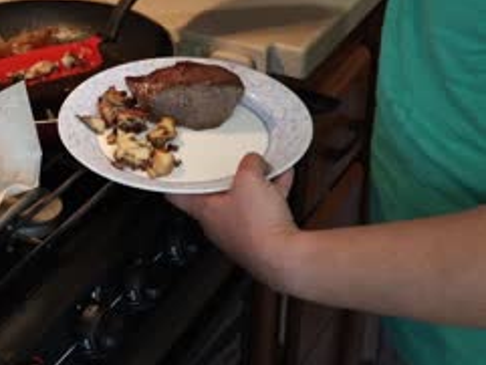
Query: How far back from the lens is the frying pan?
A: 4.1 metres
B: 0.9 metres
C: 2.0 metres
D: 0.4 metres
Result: C
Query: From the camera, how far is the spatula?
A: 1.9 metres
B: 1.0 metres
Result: A
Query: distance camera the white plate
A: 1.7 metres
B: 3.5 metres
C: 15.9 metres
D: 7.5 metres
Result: A
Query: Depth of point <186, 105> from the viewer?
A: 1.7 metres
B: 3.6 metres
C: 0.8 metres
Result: A
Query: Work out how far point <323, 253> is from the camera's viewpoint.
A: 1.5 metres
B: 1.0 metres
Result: A
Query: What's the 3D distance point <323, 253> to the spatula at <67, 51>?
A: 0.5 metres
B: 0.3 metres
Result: A
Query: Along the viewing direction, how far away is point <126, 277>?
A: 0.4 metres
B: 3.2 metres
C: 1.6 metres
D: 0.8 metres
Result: C
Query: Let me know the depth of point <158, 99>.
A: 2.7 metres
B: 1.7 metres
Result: B
